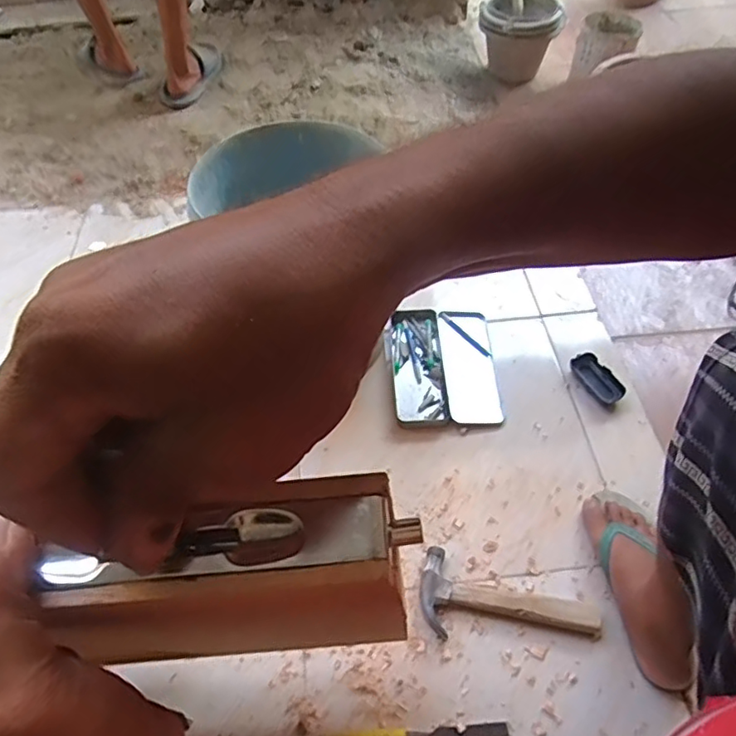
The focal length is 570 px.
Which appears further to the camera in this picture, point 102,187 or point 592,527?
point 102,187

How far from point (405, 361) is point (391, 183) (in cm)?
91.2

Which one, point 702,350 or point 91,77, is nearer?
point 702,350

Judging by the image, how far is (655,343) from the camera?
1.13 meters

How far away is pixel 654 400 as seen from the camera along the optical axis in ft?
3.61

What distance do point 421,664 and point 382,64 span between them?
5.632 feet

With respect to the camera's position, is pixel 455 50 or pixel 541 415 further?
pixel 455 50

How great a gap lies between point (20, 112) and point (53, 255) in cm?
68.8

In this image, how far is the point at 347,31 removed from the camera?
6.473ft

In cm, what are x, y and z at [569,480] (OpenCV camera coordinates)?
(33.5, 18.7, 93.2)

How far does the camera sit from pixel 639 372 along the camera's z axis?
1.12 meters

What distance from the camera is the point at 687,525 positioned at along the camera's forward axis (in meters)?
0.50

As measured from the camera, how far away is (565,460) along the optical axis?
37.33 inches

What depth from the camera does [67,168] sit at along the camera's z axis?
1.52 m

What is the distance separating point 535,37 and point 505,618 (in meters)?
1.72

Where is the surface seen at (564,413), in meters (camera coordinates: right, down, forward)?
(0.349, 0.081, 0.996)

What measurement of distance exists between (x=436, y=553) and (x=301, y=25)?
1901 mm

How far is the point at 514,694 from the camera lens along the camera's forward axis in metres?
0.75

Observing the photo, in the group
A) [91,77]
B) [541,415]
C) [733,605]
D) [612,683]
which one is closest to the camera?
[733,605]

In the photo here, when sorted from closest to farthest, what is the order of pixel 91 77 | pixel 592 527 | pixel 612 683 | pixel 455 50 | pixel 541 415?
pixel 612 683 → pixel 592 527 → pixel 541 415 → pixel 91 77 → pixel 455 50

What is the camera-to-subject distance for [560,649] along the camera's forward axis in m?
0.78

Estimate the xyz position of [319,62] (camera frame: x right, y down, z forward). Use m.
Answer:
(-0.153, -0.979, 1.815)

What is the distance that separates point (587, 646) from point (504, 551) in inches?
6.44
